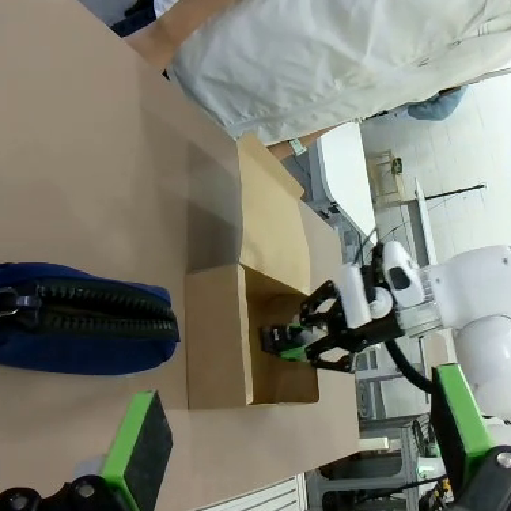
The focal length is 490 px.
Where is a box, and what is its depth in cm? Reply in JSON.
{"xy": [230, 360], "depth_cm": 58.9}
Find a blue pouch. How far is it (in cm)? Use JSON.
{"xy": [37, 315], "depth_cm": 31.7}
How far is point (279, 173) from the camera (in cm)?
80.3
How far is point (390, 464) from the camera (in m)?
2.527
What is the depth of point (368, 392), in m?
3.735
